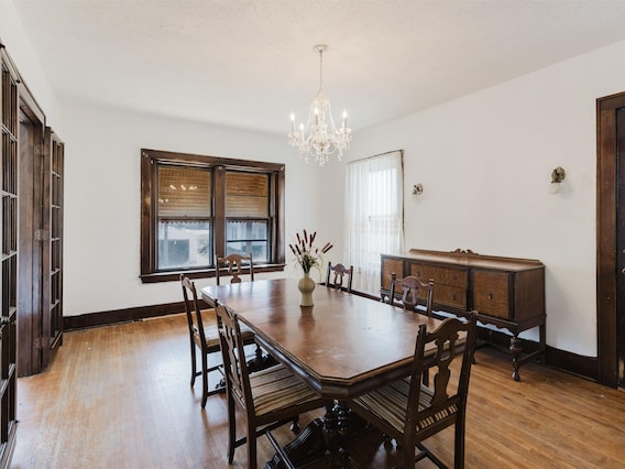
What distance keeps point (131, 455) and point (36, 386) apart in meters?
1.45

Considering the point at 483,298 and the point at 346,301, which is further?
the point at 483,298

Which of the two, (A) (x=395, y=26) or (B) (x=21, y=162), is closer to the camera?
(A) (x=395, y=26)

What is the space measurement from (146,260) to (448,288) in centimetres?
388

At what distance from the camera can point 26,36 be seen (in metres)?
2.69

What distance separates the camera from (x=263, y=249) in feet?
19.2

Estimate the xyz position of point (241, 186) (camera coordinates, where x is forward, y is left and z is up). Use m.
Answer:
(5.59, 1.15, 0.78)

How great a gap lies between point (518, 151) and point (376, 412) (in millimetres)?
3017

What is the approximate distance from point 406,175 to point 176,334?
3588 mm

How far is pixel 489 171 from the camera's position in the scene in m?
3.69

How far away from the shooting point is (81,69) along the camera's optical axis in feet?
10.8

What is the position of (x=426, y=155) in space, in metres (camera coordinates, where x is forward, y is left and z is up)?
(4.39, -1.47, 1.02)

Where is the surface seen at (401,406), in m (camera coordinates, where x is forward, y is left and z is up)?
(1.69, -0.44, -0.85)

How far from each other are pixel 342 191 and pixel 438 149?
2003 millimetres

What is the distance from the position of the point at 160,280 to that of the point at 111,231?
2.93 feet

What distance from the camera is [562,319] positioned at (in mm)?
3112

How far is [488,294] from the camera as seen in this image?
3.13 metres

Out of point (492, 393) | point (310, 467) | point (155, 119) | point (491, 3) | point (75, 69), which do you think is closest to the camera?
point (310, 467)

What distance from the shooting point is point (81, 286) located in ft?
14.3

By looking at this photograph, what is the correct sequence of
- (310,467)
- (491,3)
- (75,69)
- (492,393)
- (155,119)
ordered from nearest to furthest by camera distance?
(310,467) < (491,3) < (492,393) < (75,69) < (155,119)

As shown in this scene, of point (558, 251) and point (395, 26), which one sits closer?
point (395, 26)

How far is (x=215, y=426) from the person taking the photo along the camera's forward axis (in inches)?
90.8

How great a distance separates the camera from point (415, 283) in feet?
8.09
